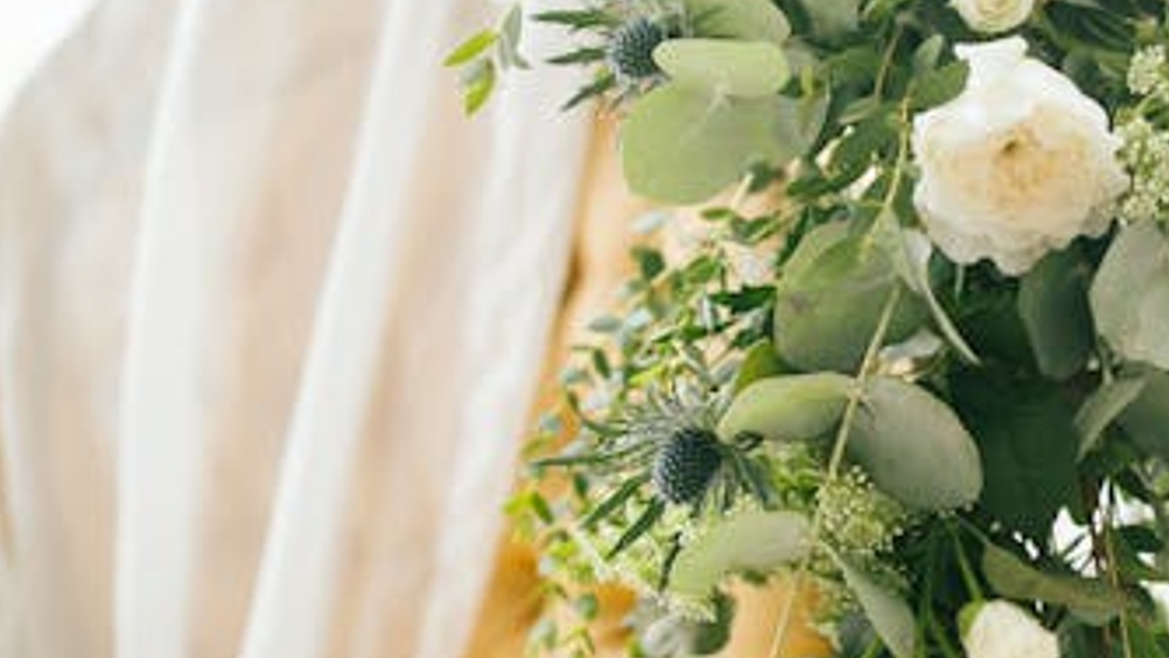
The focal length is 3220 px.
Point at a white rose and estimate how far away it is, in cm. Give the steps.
Location: (1013, 162)
Opposite edges: (1009, 271), (1020, 40)
Apparent span = sqrt((1020 - 1009)**2 + (271 - 40)**2) = 231 px
True span ~ 7.1 cm
Distance = focal length * true span / apparent span = 3220 * 7.1 / 231 = 99.0 cm
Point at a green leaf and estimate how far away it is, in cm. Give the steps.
Location: (694, 145)
Opposite edges: (621, 159), (775, 127)
Apparent span = sqrt((775 - 621)**2 + (159 - 127)**2) = 157 px
True span ~ 5.1 cm
Distance = focal length * true span / apparent span = 3220 * 5.1 / 157 = 104.6 cm
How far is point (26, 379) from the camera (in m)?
1.485
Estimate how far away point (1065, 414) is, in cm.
104.6
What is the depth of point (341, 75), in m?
1.473
